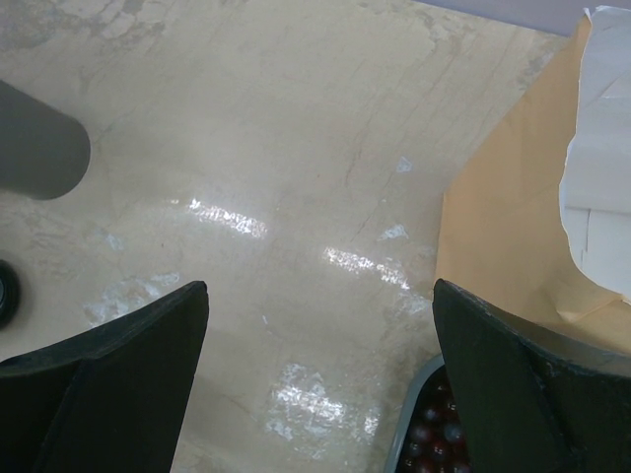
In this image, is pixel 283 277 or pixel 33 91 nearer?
pixel 283 277

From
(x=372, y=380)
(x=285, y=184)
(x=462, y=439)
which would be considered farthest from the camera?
(x=285, y=184)

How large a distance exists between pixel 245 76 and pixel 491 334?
41.6 centimetres

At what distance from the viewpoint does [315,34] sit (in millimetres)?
428

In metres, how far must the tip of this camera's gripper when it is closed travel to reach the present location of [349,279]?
0.250

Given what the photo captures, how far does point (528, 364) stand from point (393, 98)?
378 millimetres

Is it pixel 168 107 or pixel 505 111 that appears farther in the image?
pixel 168 107

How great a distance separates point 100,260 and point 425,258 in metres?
0.354

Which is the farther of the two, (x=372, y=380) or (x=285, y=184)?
(x=285, y=184)

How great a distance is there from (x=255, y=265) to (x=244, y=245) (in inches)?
0.98

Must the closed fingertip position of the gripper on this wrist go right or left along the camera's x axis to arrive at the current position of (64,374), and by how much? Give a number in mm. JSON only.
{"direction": "left", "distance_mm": 44}

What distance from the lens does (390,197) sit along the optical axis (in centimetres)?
40.1

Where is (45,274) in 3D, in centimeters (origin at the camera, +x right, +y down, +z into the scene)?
(-31.5, 3.6, 43.5)

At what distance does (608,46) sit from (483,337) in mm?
117

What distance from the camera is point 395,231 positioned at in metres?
0.397

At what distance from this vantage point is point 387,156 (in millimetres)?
405

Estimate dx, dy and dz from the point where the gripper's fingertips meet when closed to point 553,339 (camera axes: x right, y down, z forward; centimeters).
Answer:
(5.4, 0.4, -6.2)

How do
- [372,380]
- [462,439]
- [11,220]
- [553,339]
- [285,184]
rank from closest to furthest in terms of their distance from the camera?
[553,339], [462,439], [372,380], [285,184], [11,220]

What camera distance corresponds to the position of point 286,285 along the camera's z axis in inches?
15.91

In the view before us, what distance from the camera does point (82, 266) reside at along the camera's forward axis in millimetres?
431

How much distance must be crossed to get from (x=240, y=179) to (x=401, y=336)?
236 mm

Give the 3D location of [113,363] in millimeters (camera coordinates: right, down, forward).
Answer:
(-45, 26, 82)

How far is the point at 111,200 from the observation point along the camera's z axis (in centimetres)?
43.5

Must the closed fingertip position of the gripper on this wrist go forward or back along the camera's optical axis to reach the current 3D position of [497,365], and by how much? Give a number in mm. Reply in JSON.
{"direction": "back", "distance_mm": 56}

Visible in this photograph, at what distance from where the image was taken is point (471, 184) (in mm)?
270

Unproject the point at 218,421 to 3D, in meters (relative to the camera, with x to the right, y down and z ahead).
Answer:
(-0.108, 0.185, 0.398)

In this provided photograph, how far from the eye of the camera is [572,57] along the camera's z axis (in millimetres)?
142
